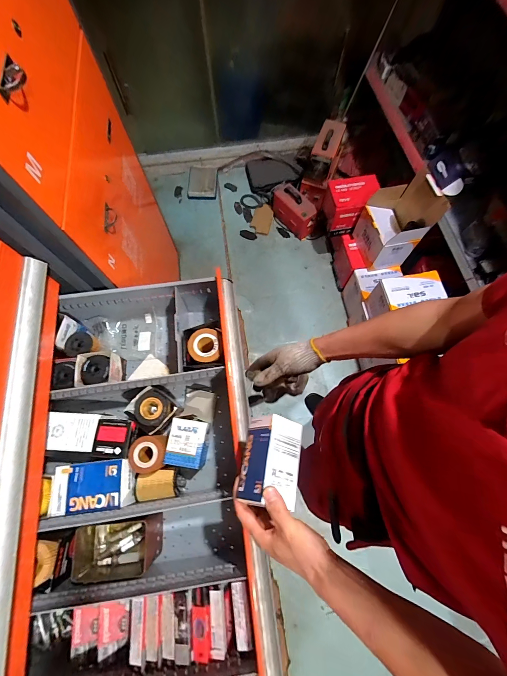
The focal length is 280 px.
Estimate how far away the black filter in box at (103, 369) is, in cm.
65.9
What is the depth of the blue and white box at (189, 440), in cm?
60.6
